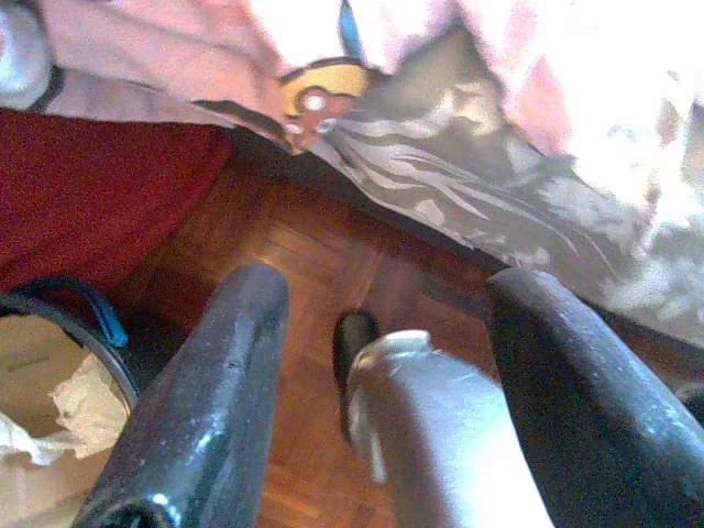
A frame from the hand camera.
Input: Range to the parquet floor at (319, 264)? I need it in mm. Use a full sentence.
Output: From the viewpoint of this photo, the parquet floor at (319, 264) is 666 mm away.
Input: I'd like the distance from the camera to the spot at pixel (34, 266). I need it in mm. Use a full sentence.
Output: From the lens, the spot at pixel (34, 266) is about 429 mm away.
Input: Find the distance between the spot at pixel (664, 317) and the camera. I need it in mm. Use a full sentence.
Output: The estimated depth of the spot at pixel (664, 317) from the camera is 408 mm.
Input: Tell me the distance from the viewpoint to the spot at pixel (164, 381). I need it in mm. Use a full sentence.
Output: Along the camera's viewing axis, the spot at pixel (164, 381) is 61 mm out.
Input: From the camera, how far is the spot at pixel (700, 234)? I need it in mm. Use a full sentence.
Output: Along the camera's viewing axis, the spot at pixel (700, 234) is 273 mm out.
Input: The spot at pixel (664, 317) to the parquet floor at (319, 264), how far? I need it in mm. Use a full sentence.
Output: The distance from the spot at pixel (664, 317) to the parquet floor at (319, 264) is 431 mm.
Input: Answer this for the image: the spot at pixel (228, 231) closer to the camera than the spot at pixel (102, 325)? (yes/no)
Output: No.
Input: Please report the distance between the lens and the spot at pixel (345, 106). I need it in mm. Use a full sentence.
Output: Along the camera's viewing axis, the spot at pixel (345, 106) is 246 mm out.
